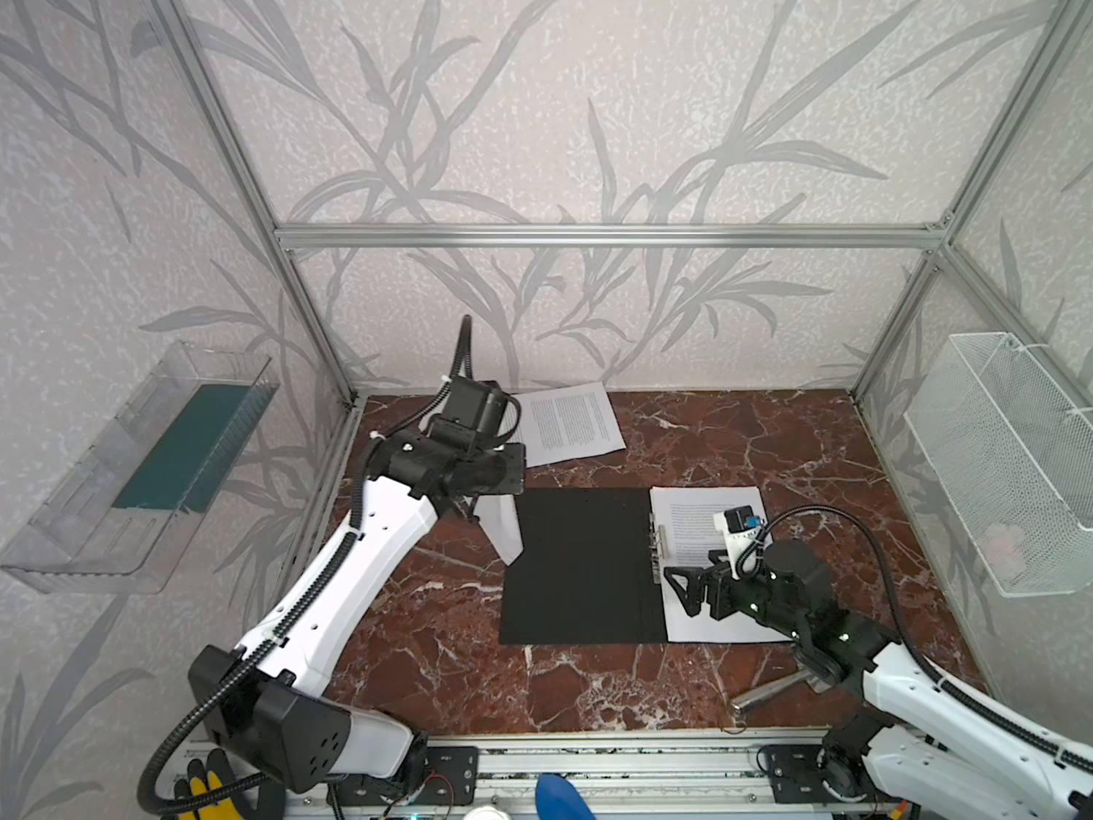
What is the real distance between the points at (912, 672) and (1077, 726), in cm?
43.9
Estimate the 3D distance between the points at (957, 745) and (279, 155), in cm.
117.7
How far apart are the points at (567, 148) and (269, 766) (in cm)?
88.3
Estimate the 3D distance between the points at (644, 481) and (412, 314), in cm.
59.0
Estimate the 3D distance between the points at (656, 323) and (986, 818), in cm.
90.5
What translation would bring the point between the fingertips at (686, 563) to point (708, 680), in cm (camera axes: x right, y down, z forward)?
4.0, 18.9, 2.7
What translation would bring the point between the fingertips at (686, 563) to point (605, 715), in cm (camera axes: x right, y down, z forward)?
-12.3, 22.8, -0.5
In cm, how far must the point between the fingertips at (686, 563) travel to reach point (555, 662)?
26.4
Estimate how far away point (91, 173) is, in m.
0.63
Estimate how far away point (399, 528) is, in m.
0.48
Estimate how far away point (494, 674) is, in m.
0.85
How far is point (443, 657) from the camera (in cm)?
86.7
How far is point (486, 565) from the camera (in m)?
0.96
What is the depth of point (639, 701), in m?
0.82
